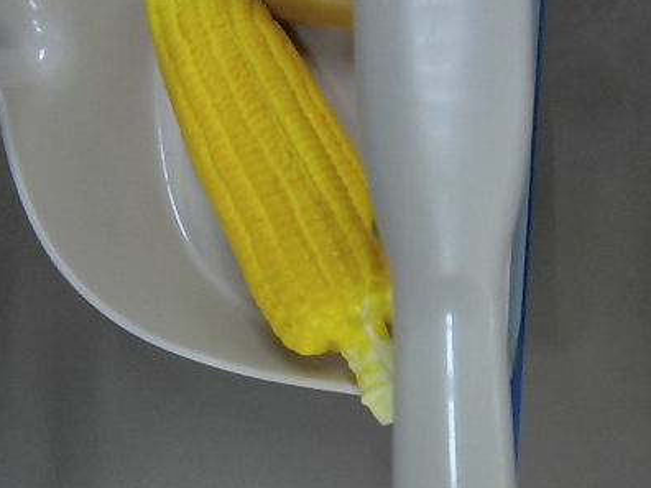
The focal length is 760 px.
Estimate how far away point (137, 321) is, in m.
0.253
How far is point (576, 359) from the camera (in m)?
0.254
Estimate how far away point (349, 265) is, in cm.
23.2
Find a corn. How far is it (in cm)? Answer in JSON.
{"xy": [278, 168], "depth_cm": 23.9}
